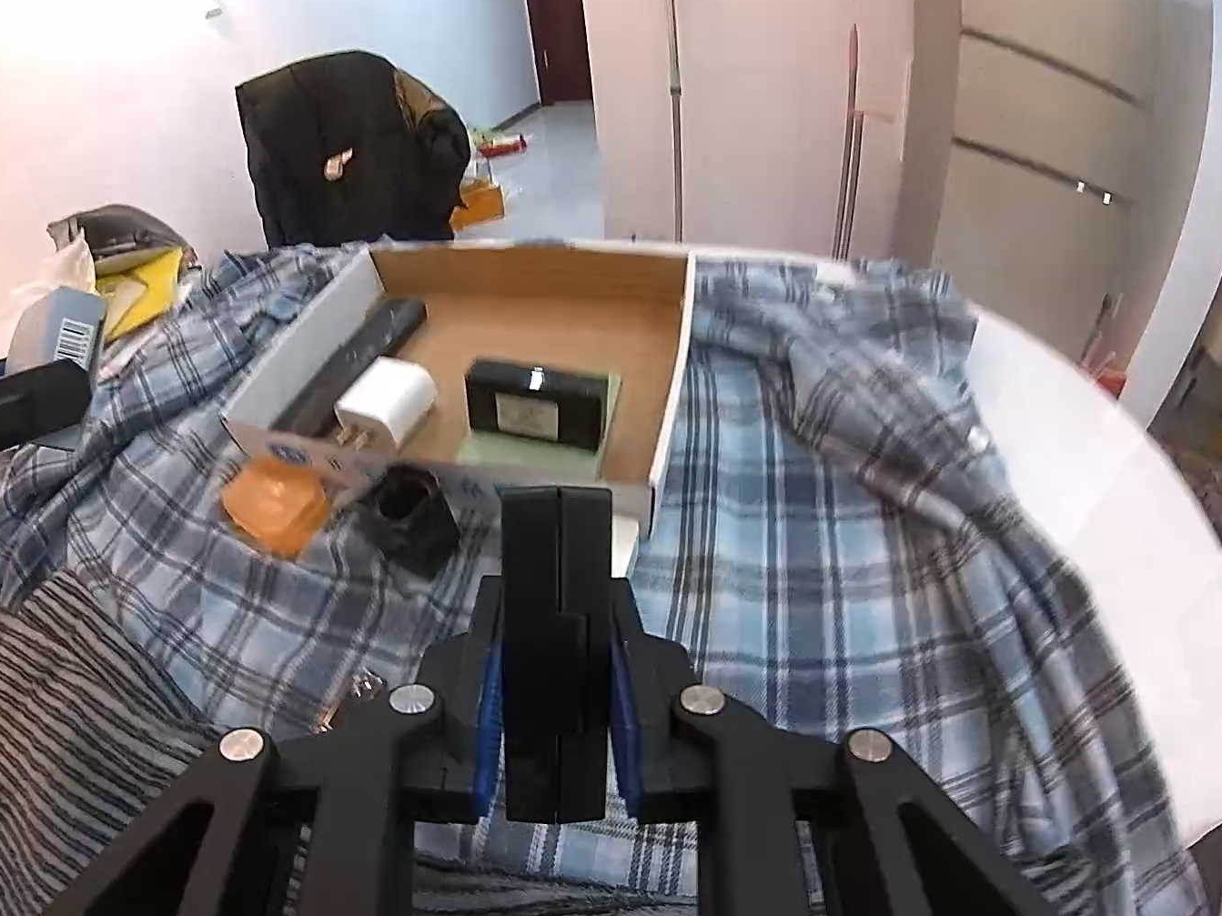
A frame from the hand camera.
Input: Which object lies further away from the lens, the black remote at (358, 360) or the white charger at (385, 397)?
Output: the black remote
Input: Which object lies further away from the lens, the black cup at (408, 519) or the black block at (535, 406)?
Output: the black block
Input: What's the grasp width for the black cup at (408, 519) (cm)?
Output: 4.7 centimetres
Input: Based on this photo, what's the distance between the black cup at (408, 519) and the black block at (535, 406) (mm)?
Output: 85 millimetres
